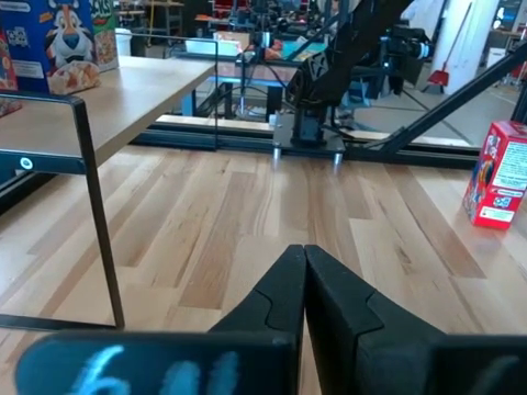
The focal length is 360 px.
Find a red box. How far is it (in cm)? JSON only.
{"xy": [512, 148], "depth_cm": 40.9}
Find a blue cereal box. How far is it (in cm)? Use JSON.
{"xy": [48, 29], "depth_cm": 29.0}
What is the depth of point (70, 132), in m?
0.239
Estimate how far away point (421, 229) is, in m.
0.446
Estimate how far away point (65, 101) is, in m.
0.189
